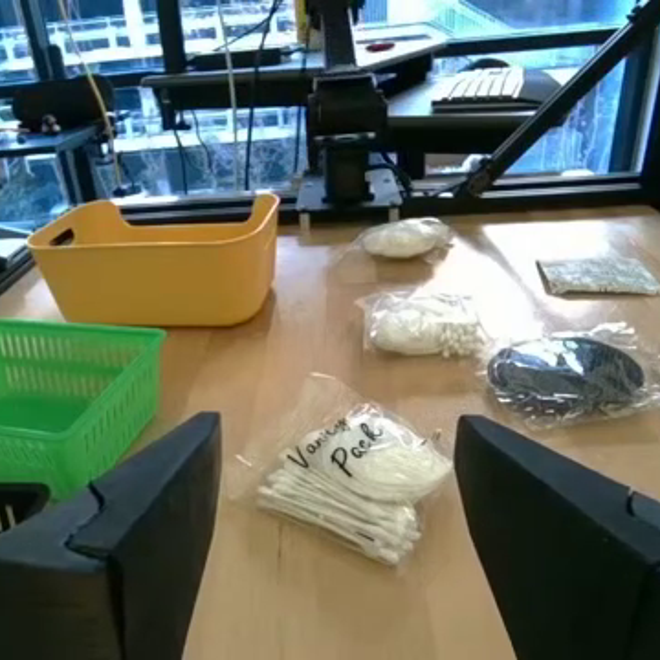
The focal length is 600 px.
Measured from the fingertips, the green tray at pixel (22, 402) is thirty-six centimetres away.
